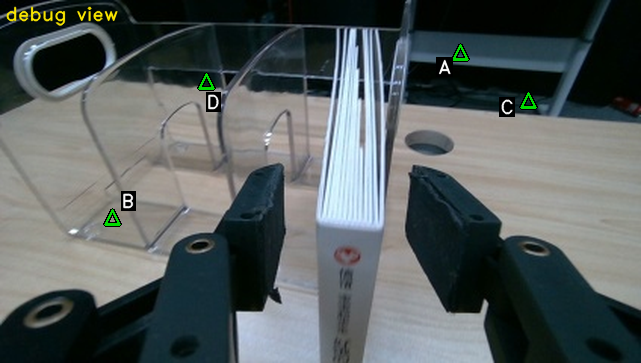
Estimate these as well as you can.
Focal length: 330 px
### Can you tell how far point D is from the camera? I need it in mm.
273 mm

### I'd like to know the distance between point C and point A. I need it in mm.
556 mm

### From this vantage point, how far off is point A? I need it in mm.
1560 mm

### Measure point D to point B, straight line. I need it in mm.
137 mm

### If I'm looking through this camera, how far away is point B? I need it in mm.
270 mm

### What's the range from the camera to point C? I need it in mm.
1792 mm

